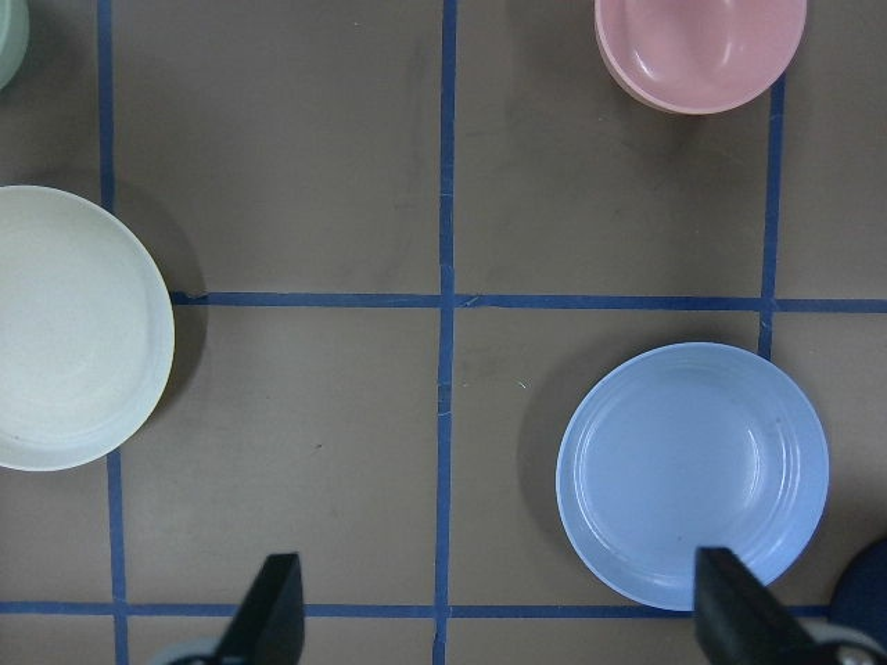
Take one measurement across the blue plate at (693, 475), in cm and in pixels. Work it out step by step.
Real size ≈ 20.1 cm
Opposite edges: (560, 517), (824, 428)
Size in the image = √((824 - 560)² + (517 - 428)²) = 279 px
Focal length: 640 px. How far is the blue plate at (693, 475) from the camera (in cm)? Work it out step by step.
Distance = focal length × real size / size in the image = 640 × 20.1 / 279 = 46.1 cm
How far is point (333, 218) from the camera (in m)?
0.467
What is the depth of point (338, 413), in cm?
48.0
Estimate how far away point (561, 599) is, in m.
0.497
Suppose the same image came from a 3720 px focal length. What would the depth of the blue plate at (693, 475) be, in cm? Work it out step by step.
Distance = focal length × real size / size in the image = 3720 × 20.1 / 279 = 268.0 cm
